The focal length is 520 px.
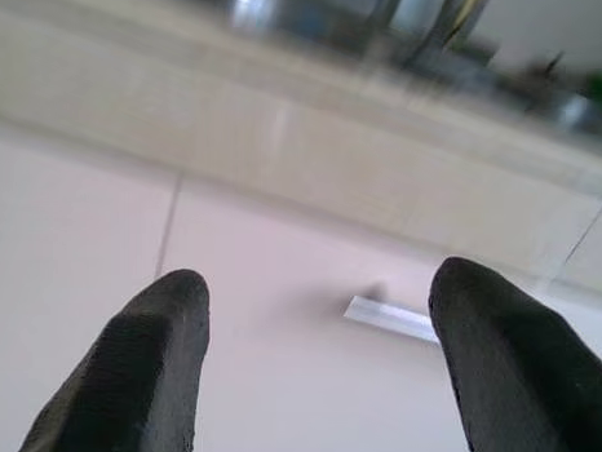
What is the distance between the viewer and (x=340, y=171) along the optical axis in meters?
0.305

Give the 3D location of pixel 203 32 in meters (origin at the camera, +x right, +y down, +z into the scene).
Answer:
(-0.049, -0.097, 0.264)

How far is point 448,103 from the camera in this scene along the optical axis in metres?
0.293

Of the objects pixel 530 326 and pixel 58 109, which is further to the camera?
pixel 58 109

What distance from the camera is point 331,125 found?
0.289 m

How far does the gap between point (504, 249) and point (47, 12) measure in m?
0.292

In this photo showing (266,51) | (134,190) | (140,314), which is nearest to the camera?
(140,314)

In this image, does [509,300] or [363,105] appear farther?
[363,105]

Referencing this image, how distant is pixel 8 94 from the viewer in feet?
0.911

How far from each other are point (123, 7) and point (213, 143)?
0.081 metres

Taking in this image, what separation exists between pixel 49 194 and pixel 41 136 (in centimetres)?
4.1

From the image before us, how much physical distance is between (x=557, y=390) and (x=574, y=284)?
32.2 cm

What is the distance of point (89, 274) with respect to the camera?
34.9cm

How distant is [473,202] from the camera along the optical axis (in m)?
0.318

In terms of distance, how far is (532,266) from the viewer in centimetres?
34.2

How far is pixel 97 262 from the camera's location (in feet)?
1.134

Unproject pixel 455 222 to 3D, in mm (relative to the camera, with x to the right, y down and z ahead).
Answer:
(94, -2, 326)

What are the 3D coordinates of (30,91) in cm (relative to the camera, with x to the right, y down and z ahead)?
(-14.5, -7.2, 27.6)

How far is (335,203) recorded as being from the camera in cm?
32.0

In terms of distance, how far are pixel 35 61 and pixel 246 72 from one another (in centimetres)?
11.0

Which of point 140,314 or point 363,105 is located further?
point 363,105

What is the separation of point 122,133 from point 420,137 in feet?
0.543

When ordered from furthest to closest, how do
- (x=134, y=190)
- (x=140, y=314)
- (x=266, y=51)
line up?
(x=134, y=190) → (x=266, y=51) → (x=140, y=314)
